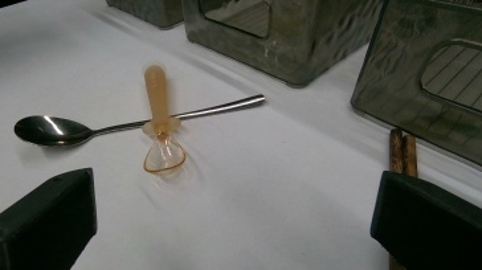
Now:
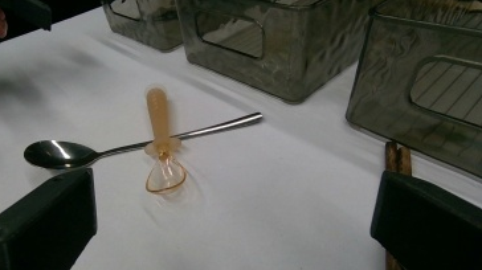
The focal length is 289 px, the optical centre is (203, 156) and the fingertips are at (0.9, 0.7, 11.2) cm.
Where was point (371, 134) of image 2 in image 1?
[376, 121]
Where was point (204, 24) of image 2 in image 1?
[207, 1]
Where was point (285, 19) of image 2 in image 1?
out of view
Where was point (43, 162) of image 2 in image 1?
[34, 138]
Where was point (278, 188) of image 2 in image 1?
[280, 173]
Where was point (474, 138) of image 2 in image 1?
[481, 127]
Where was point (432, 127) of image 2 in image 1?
[438, 115]
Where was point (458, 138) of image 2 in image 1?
[465, 127]
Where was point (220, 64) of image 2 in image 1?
[222, 43]
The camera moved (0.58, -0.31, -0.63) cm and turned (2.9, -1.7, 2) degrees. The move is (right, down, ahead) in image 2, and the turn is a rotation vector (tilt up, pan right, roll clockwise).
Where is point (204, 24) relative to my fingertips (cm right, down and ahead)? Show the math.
Match in image 1: (207, 1)
Lens distortion: small
Without the rotation = (207, 1) rotated by (-2.9, 1.7, -2) degrees = (210, 19)
Parallax in x = 210 - 204 = 6 px, too small to triangulate
Depth ≈ 27.4 cm
Right of the camera = (x - centre x) * depth / focal length = (204 - 203) * 27.4 / 289 = 0.1 cm
Down from the camera = (y - centre y) * depth / focal length = (24 - 156) * 27.4 / 289 = -12.5 cm
Offset = (right, down, depth) - fingertips = (0.1, -12.5, 27.4) - (0.9, 0.7, 11.2) = (-0.8, -13.2, 16.2) cm
If I closed now, would that point be between the fingertips? no
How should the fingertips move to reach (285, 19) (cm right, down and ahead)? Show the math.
Match in image 1: out of view, so can't triangulate
Depth ≈ 19.8 cm
Right of the camera = (x - centre x) * depth / focal length = (285 - 203) * 19.8 / 289 = 5.6 cm
Down from the camera = (y - centre y) * depth / focal length = (19 - 156) * 19.8 / 289 = -9.4 cm
Offset = (right, down, depth) - fingertips = (5.6, -9.4, 19.8) - (0.9, 0.7, 11.2) = (4.7, -10.1, 8.6) cm
If I closed now, would that point be between the fingertips? no
